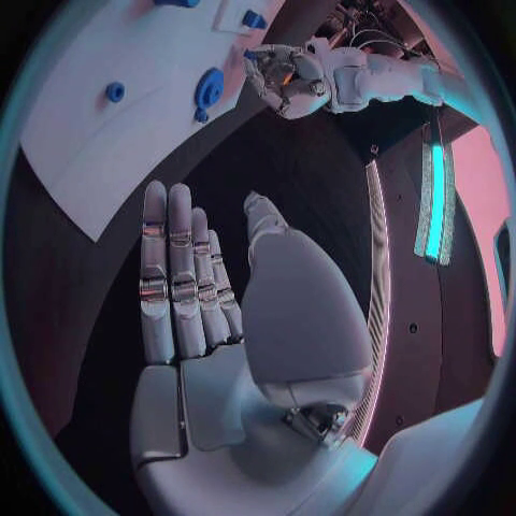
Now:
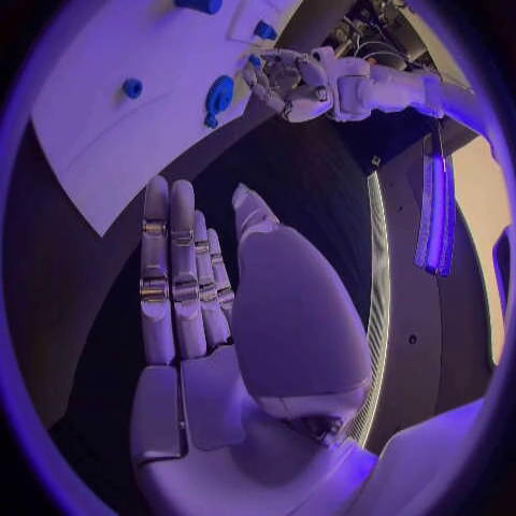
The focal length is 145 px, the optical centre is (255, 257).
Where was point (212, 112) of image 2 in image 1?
[202, 106]
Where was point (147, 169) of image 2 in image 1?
[138, 170]
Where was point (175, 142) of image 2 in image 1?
[165, 140]
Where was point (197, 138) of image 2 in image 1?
[187, 134]
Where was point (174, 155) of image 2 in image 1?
[165, 153]
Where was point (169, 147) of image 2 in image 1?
[158, 146]
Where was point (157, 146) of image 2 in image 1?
[146, 145]
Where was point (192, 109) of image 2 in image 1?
[181, 104]
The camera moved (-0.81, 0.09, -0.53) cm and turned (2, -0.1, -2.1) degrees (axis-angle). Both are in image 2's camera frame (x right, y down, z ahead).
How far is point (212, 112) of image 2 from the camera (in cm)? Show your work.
In image 1: (202, 106)
Lens distortion: too large to triangulate
Estimated depth ≈ 19.3 cm
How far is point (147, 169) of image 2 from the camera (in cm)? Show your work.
In image 1: (138, 170)
Lens distortion: too large to triangulate
Estimated depth ≈ 16.0 cm
